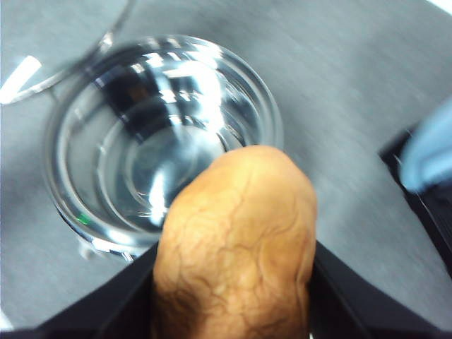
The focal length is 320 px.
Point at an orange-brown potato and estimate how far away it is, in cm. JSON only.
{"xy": [233, 268], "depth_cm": 7.9}
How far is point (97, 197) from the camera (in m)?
0.359
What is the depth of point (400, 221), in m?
0.426
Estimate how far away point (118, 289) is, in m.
0.084
